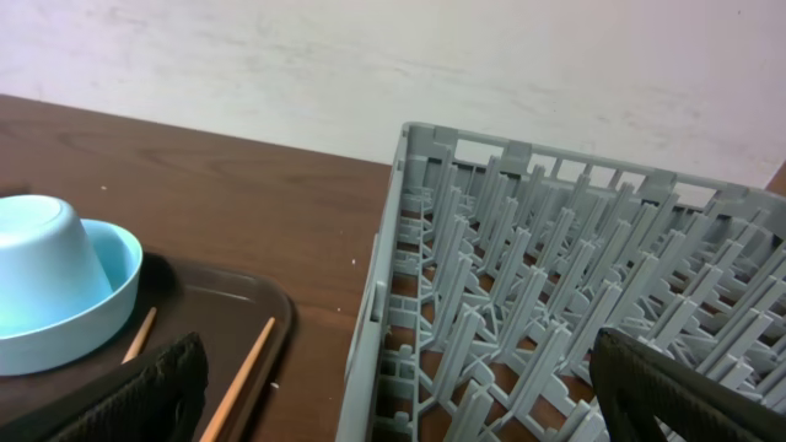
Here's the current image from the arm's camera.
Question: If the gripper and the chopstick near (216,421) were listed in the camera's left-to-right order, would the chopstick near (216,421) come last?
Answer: No.

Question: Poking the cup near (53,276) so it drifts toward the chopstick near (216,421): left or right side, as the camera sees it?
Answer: Left.

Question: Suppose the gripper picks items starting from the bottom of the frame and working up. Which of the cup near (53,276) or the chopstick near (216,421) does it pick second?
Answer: The cup.

